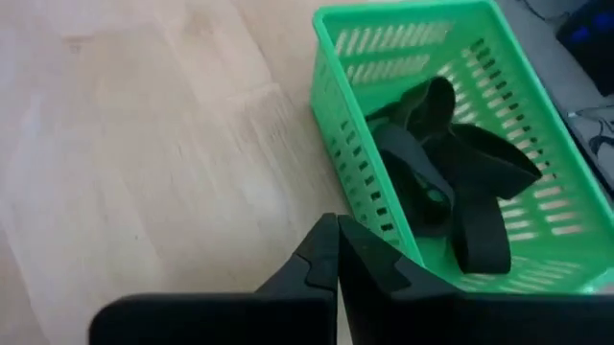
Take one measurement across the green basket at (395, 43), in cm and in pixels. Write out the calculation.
Actual size: about 12.1 cm
Opposite edges: (351, 207), (549, 101)
Apparent size = sqrt((549 - 351)^2 + (207 - 101)^2) = 225 px
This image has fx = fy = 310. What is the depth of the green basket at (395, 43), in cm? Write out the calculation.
Depth = focal length * actual size / apparent size = 310 * 12.1 / 225 = 16.7 cm
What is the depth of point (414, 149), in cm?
14.5
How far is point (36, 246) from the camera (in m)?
0.126
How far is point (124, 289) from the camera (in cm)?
13.0
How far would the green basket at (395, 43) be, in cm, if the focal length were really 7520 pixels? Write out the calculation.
Depth = focal length * actual size / apparent size = 7520 * 12.1 / 225 = 404.4 cm
